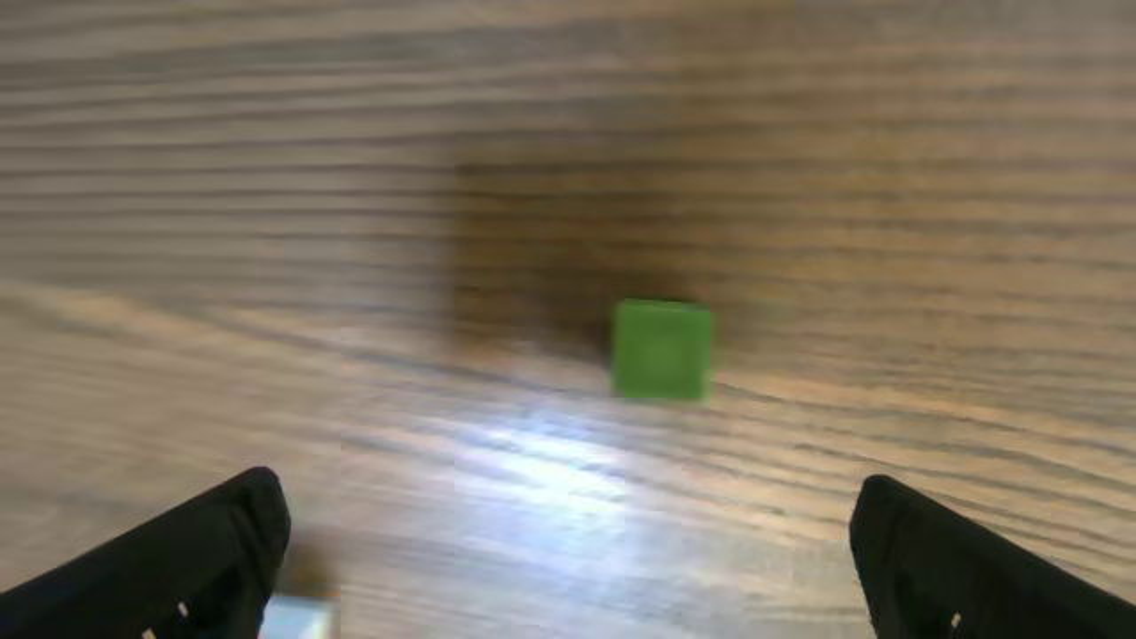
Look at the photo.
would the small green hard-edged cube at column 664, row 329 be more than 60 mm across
No.

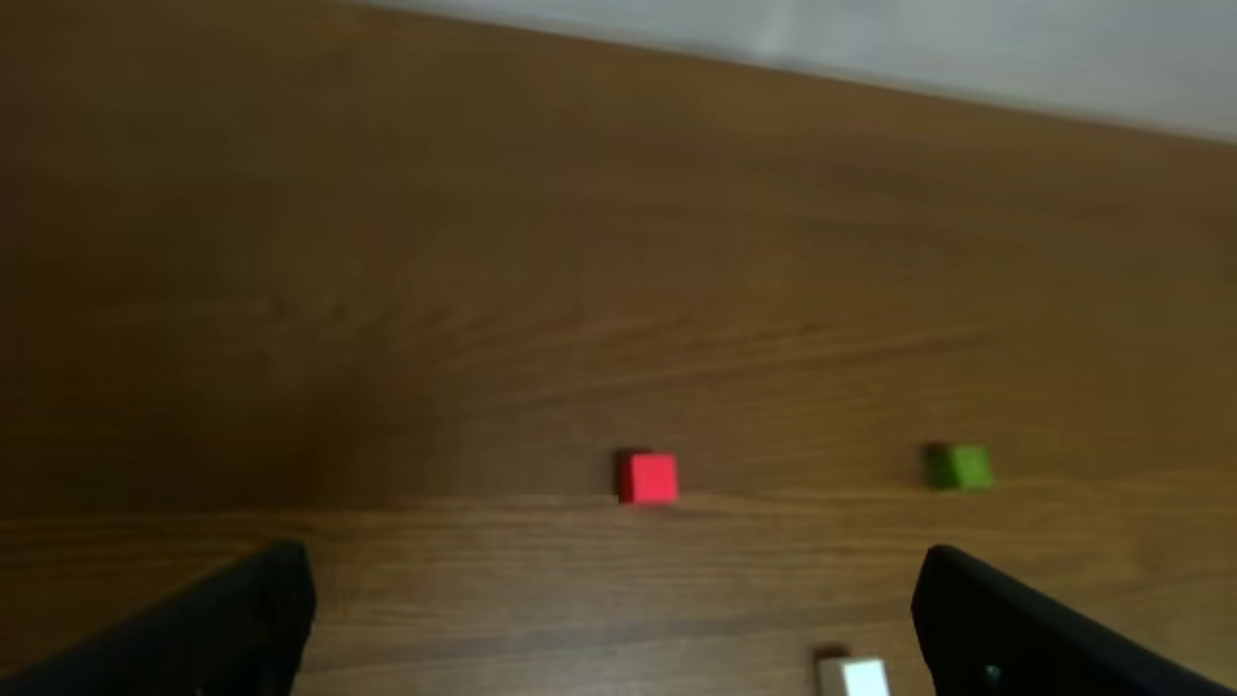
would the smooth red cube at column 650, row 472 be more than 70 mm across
No.

